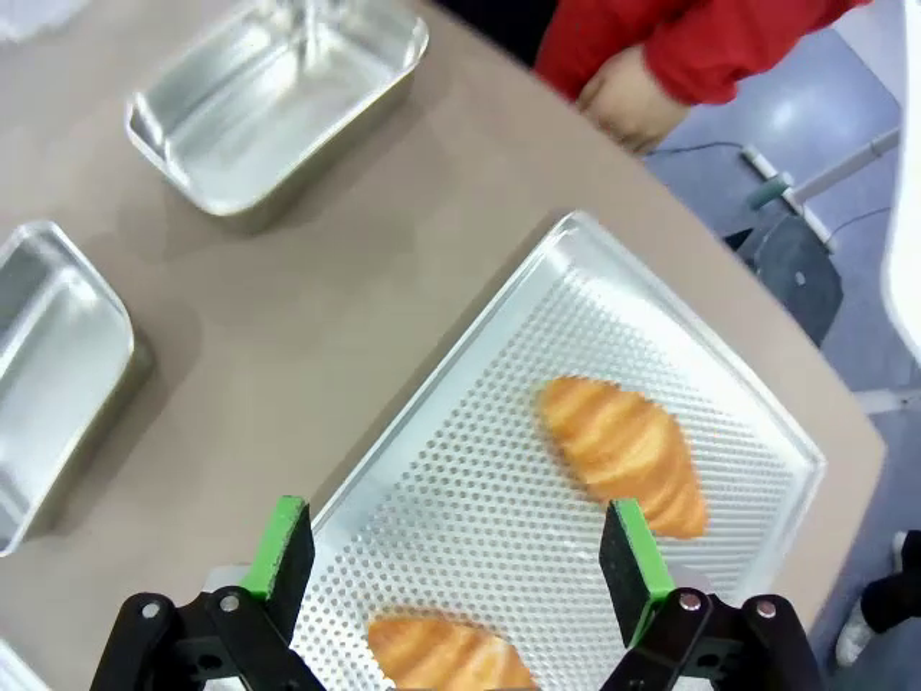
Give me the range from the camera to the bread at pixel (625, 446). approx. 28.9 cm
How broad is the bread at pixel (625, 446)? approx. 6.6 cm
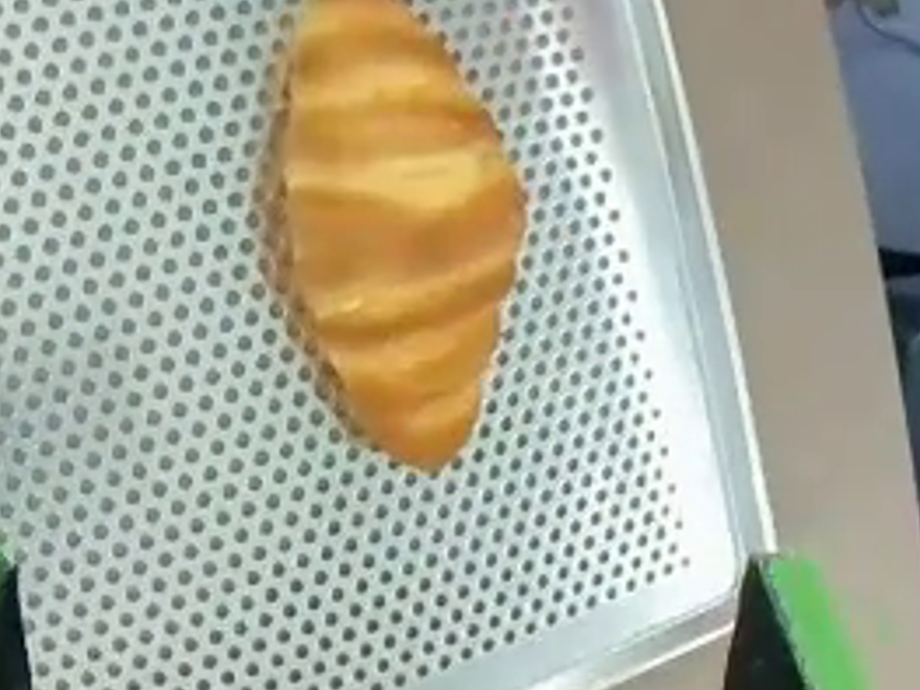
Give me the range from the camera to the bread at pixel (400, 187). approx. 34.1 cm
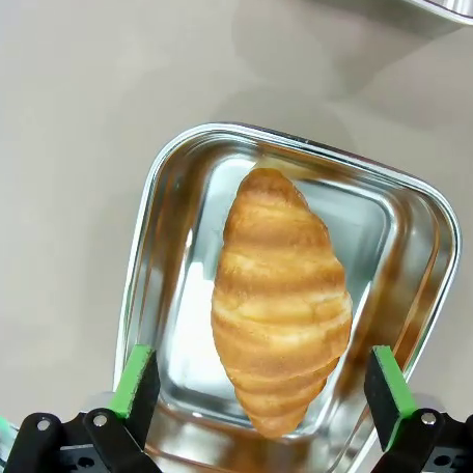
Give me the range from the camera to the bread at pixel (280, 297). approx. 15.9 cm
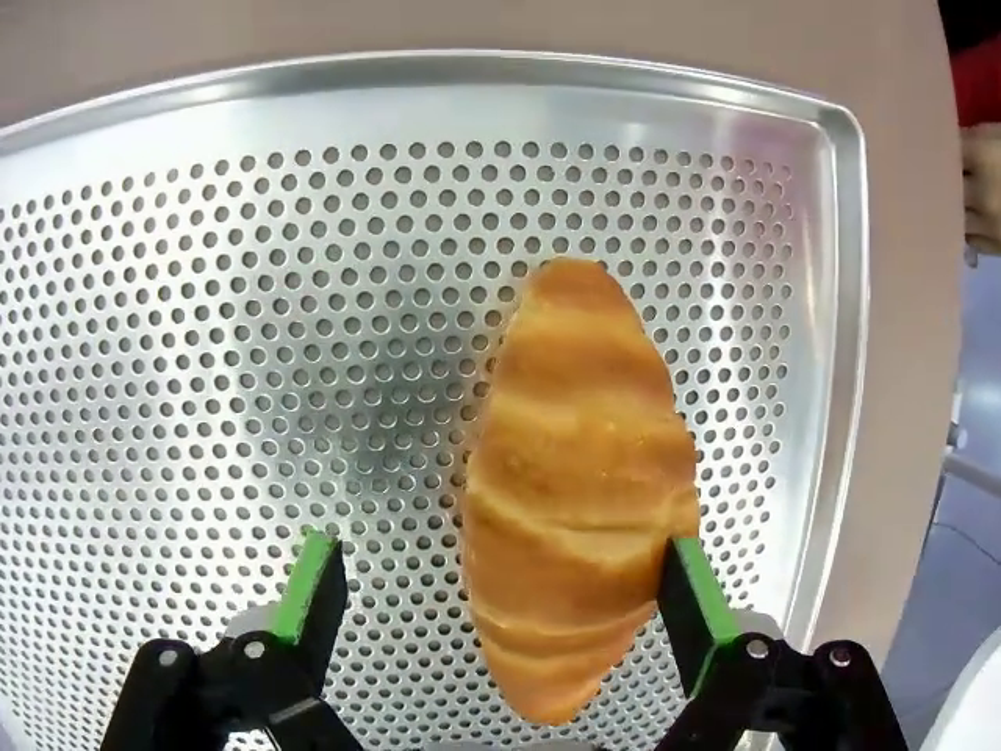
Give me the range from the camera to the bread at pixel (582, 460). approx. 13.2 cm
